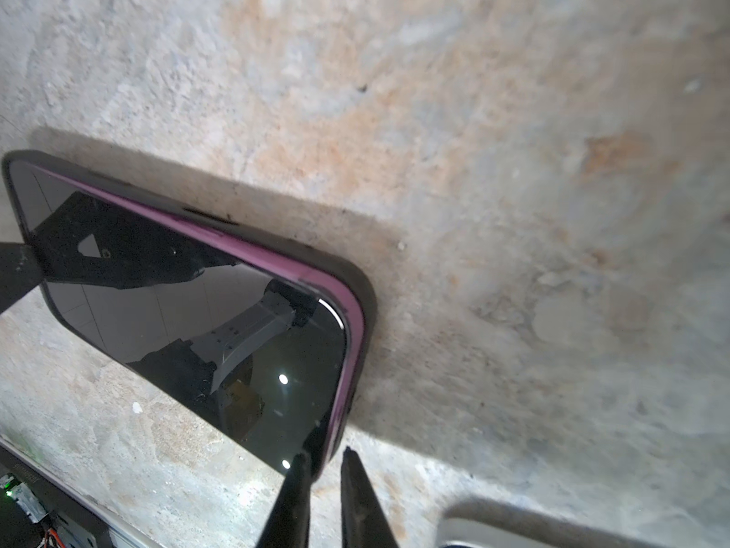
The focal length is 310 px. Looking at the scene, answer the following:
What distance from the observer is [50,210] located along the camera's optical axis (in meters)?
0.099

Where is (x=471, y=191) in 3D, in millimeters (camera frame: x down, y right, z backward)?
(-17, 23, -73)

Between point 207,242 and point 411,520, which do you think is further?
point 411,520

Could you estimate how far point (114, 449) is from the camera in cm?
16.8

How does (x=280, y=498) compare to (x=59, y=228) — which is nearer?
(x=280, y=498)

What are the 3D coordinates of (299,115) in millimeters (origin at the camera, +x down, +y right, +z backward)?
(-37, -17, -78)

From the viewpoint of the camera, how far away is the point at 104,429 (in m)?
0.163

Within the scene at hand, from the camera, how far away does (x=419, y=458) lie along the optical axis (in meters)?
0.099

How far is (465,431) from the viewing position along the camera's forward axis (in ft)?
0.301

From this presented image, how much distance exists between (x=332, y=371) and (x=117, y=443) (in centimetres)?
18.1

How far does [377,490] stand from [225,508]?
0.097m

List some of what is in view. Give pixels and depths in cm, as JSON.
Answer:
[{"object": "matte black case", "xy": [364, 303], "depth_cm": 8.2}]

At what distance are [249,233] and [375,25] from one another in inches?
2.15

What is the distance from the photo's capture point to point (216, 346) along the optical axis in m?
0.094

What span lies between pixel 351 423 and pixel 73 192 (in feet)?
0.392

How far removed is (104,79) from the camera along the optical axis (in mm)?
90

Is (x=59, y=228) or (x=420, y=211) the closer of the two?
(x=420, y=211)

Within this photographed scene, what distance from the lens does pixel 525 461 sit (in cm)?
8.9
